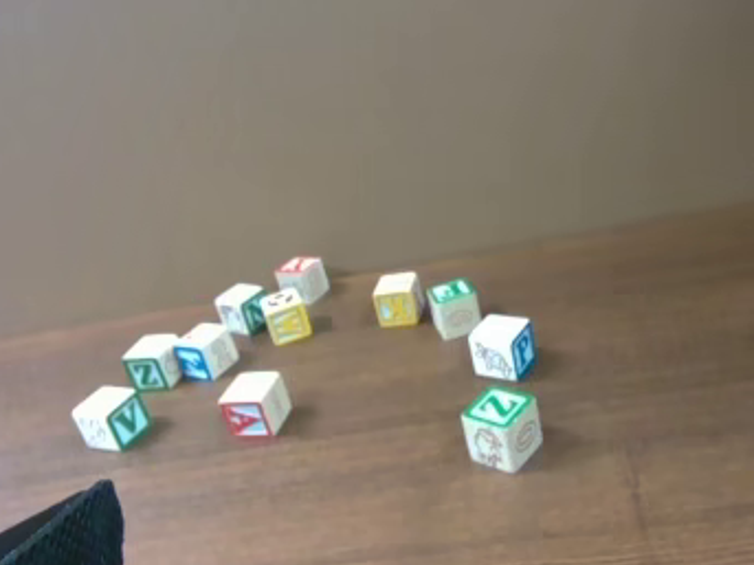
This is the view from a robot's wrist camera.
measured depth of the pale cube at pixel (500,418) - 373 mm.
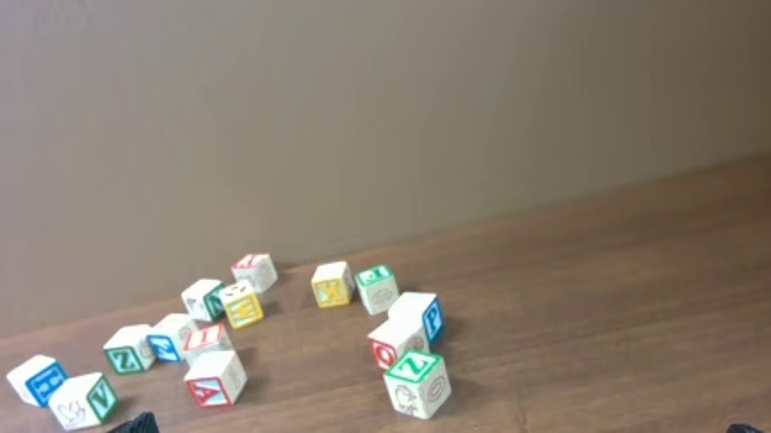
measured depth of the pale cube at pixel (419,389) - 371 mm.
